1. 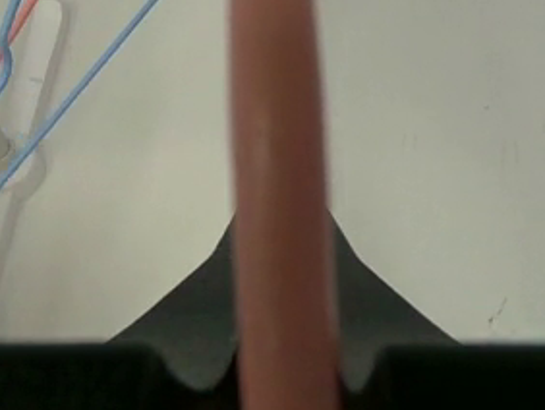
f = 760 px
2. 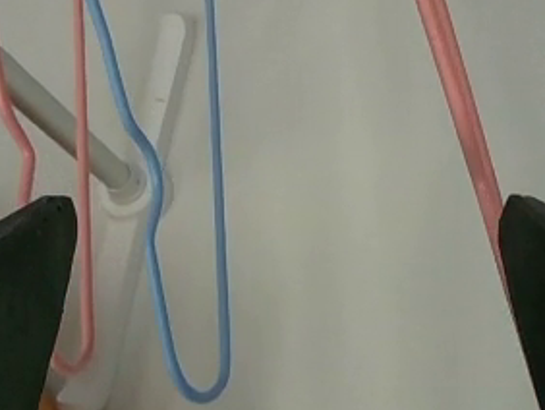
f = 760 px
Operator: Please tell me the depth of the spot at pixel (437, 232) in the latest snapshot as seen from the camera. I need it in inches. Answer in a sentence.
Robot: The spot at pixel (437, 232) in the latest snapshot sits 21.8 inches from the camera.
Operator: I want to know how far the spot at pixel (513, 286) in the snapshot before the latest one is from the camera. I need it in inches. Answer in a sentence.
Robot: Along the camera's viewing axis, the spot at pixel (513, 286) in the snapshot before the latest one is 23.8 inches out.
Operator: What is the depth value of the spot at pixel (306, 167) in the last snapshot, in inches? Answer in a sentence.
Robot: The distance from the camera to the spot at pixel (306, 167) in the last snapshot is 24.3 inches.
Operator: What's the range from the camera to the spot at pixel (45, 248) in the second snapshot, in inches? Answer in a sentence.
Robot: The spot at pixel (45, 248) in the second snapshot has a depth from the camera of 5.3 inches.
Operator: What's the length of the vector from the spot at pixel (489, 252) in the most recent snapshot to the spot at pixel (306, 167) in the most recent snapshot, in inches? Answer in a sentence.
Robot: In the real scene, the spot at pixel (489, 252) in the most recent snapshot and the spot at pixel (306, 167) in the most recent snapshot are separated by 6.4 inches, point to point.
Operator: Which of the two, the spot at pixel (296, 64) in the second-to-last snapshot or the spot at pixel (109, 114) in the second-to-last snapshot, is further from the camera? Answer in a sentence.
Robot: Comparing how far the spot at pixel (296, 64) in the second-to-last snapshot and the spot at pixel (109, 114) in the second-to-last snapshot are from the camera, the farther is the spot at pixel (109, 114) in the second-to-last snapshot.
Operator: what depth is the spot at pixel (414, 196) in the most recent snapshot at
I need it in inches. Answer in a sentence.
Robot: The depth of the spot at pixel (414, 196) in the most recent snapshot is 22.5 inches.
